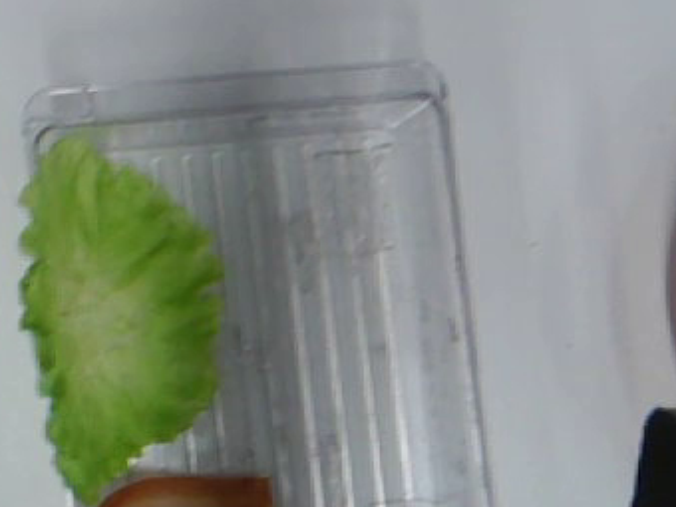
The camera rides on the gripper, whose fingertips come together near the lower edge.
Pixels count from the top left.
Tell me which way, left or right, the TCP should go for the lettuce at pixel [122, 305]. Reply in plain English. That's left.
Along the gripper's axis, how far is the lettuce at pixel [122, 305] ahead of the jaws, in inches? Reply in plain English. 8.1 inches or so.
